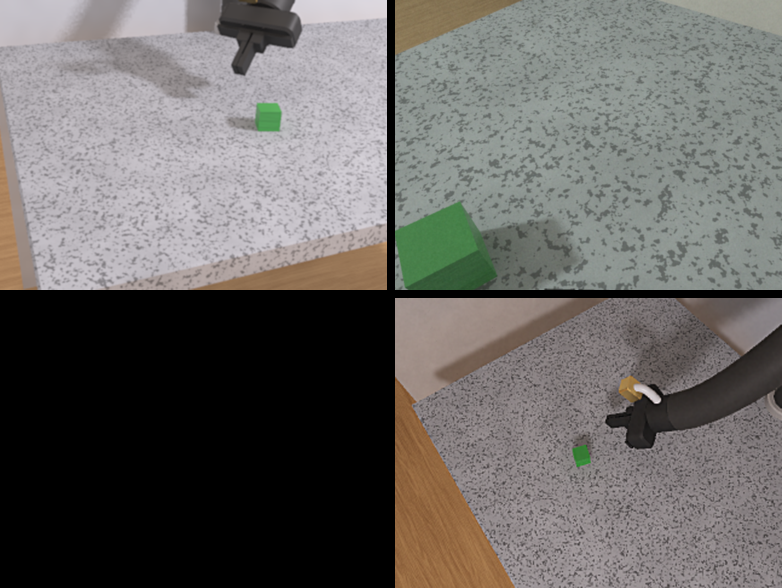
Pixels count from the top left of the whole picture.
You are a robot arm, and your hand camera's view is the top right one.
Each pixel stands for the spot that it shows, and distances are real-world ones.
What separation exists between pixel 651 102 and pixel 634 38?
103 millimetres

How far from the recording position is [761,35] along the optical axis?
12.15 inches

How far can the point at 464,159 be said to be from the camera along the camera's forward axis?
21.7 cm

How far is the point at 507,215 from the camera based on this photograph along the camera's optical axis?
183 millimetres

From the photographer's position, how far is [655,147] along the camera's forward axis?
0.699 ft

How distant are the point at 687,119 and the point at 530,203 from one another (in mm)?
129

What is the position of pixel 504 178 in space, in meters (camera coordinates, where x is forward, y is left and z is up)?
(0.203, 0.053, -0.021)

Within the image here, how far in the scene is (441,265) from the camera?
13.3cm

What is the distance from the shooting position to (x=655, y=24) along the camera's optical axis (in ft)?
1.105

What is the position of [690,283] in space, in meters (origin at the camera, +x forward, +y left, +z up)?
(0.148, -0.050, -0.067)

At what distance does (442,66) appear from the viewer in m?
0.302

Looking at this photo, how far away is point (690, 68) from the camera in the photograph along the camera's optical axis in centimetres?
27.6

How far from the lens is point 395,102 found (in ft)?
0.875

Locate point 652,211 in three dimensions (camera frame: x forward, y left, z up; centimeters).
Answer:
(17.8, -3.7, -3.9)

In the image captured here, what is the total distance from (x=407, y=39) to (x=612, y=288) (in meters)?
1.981
